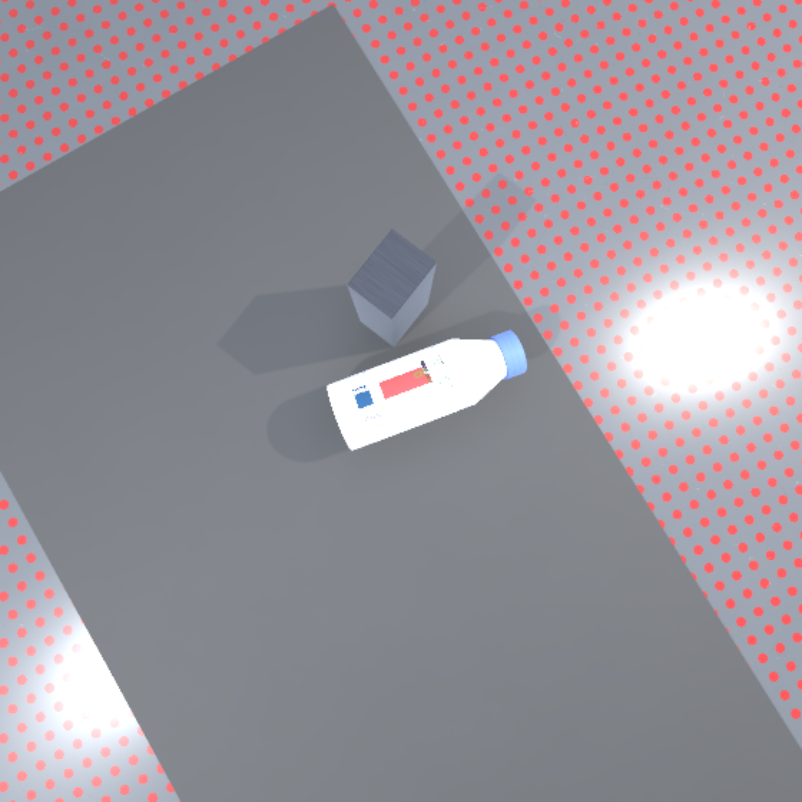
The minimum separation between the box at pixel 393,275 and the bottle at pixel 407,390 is 0.012 meters.
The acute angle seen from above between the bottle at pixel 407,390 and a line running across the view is 21°.
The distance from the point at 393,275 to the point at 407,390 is 0.070 meters.
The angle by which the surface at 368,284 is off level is 0°.
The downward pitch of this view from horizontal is 86°.
